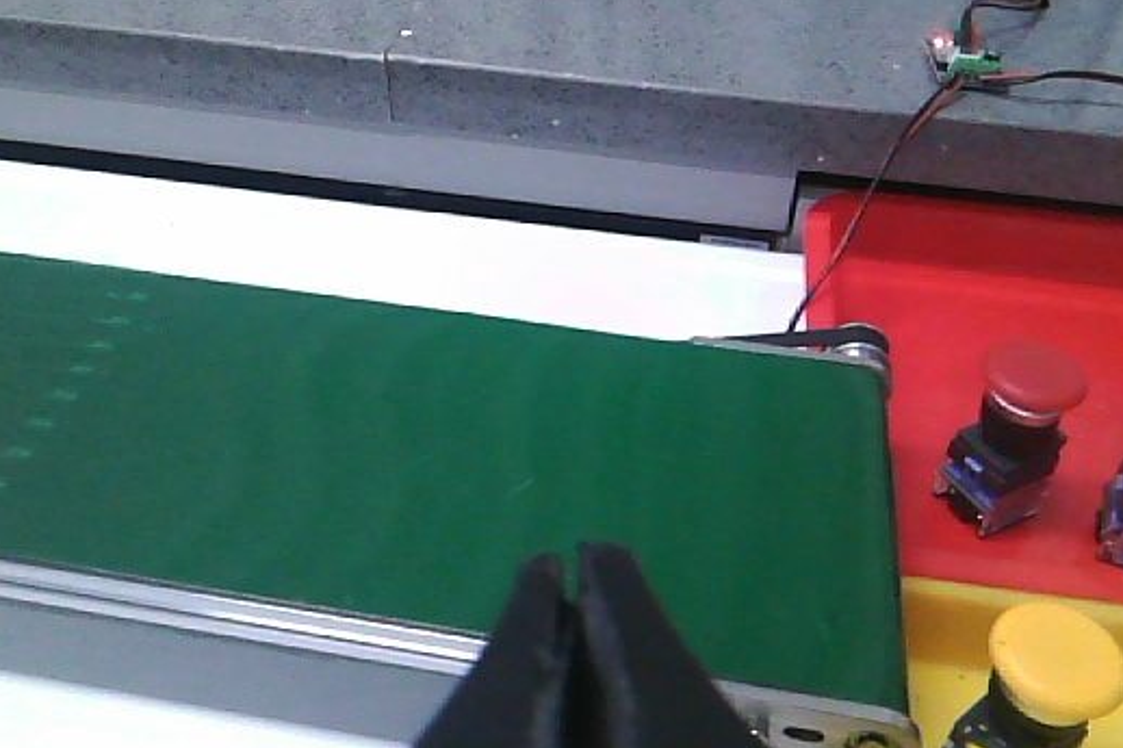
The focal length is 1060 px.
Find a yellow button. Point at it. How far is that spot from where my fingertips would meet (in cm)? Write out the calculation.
Where the fingertips would meet: at (592, 636), depth ≈ 11.7 cm
Yellow button: at (1061, 666), depth ≈ 31.3 cm
Ahead = object depth − fingertip depth = 31.3 − 11.7 = 19.6 cm
Right of the fingertips ≈ 14.1 cm
Down from the fingertips ≈ 6.2 cm
Straight-line distance = √(ahead² + right² + down²) = √(19.6² + 14.1² + 6.2²) = 24.9 cm
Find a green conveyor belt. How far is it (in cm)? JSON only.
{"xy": [237, 439], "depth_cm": 38.2}
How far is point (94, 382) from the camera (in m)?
0.40
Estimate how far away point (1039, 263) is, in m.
0.58
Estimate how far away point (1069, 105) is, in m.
0.54
